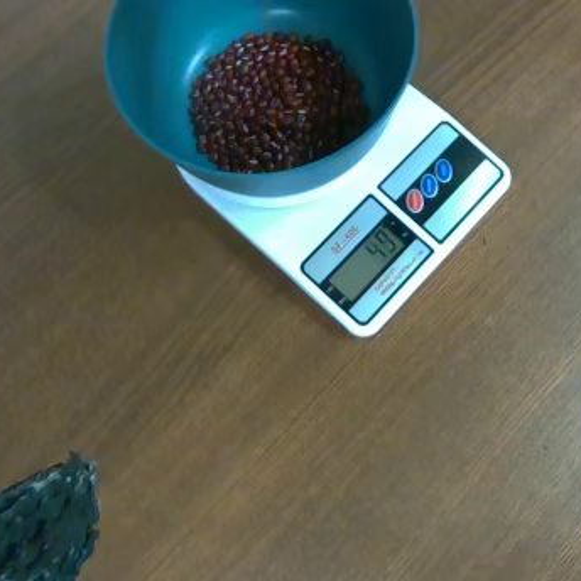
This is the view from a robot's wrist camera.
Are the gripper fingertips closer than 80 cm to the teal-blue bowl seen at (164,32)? yes
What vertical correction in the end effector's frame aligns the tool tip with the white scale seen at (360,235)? down: 4.2 cm
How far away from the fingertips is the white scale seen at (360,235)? about 26.6 cm
